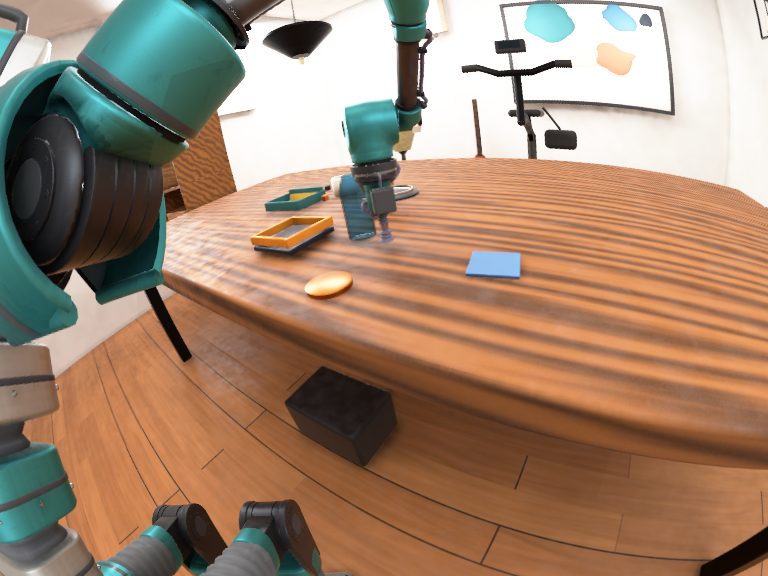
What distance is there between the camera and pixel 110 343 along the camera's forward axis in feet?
6.167

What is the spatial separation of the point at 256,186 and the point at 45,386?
1.875m

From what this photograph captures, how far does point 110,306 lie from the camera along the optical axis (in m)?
1.964

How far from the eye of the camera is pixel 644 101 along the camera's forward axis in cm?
177.4

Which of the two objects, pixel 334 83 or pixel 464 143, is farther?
pixel 334 83

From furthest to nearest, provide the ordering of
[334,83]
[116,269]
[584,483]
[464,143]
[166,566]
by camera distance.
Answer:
[334,83], [464,143], [584,483], [166,566], [116,269]

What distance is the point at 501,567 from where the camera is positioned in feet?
1.821

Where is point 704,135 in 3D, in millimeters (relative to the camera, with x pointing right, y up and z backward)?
(2986, 1421, -1562)

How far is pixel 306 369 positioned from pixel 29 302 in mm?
1397

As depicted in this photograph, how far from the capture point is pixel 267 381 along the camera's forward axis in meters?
1.364

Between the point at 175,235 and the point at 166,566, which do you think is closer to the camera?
the point at 166,566

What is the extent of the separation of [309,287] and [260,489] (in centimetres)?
89.2

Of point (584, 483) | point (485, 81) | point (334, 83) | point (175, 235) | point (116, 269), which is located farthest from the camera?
point (334, 83)

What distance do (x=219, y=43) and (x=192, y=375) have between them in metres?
1.763

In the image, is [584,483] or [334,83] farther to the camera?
[334,83]

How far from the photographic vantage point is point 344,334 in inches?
12.86

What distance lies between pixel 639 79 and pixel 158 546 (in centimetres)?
377.0

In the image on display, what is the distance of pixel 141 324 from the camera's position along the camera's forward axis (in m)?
2.079

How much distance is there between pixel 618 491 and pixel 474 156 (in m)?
3.238

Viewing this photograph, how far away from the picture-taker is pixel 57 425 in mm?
1076

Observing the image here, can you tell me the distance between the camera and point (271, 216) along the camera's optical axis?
894mm

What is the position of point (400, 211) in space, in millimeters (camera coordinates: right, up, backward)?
(37, 172, -694)

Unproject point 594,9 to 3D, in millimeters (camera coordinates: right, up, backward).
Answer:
(1890, 2501, -1553)
